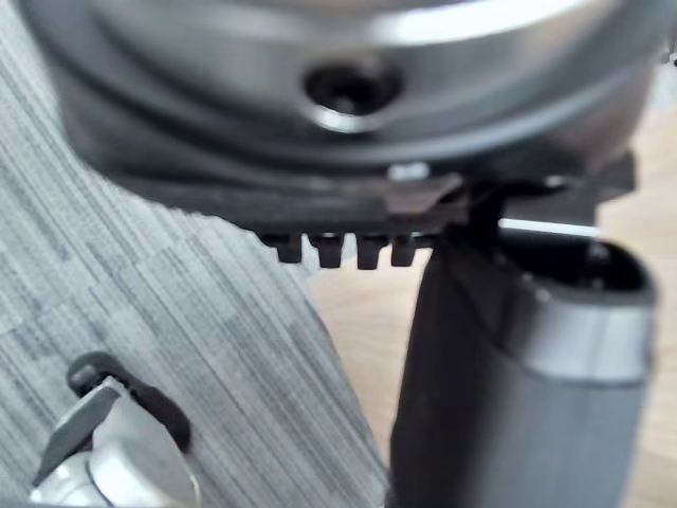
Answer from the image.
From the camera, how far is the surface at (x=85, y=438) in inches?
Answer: 10.7 in.
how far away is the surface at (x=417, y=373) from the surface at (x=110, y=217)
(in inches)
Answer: 23.5 in.
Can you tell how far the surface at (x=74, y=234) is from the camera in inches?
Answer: 18.6 in.
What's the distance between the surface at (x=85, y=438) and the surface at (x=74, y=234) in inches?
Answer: 13.5 in.
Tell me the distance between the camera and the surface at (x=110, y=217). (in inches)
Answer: 19.5 in.
